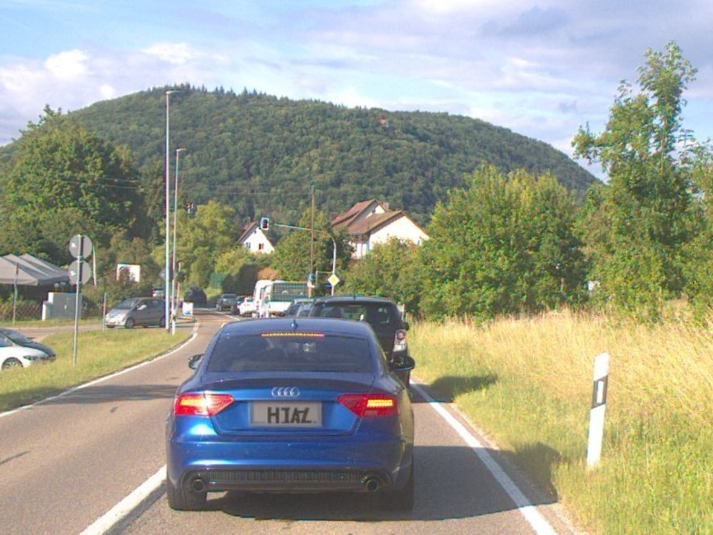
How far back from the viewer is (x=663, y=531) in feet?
26.7

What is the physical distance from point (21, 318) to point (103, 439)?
64.4m

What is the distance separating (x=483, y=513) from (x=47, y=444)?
635cm

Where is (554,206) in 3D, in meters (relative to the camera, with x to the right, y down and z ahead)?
(9.67, -2.84, 64.78)

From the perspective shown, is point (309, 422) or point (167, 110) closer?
point (309, 422)

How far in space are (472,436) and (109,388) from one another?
10.1 m

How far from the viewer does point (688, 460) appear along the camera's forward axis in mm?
10464

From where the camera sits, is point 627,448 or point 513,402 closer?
point 627,448

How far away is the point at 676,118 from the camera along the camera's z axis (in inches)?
1228

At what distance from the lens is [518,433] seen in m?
14.3

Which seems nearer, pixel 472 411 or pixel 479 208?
pixel 472 411

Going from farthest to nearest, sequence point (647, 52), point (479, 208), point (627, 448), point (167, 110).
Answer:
point (167, 110) → point (479, 208) → point (647, 52) → point (627, 448)

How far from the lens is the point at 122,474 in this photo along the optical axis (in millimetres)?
11827

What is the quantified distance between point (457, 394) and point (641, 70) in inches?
480

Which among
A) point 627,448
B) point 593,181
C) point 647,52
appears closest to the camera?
point 627,448

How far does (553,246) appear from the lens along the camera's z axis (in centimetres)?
6504

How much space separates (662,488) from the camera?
30.6 feet

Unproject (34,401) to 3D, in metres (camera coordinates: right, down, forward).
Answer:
(-4.99, 1.98, 20.86)

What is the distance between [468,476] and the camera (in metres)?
11.8

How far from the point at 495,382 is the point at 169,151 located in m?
38.9

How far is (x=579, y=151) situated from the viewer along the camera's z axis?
4842cm

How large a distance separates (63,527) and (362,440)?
7.01ft

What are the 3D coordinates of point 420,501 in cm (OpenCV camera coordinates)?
(48, 167, 993)
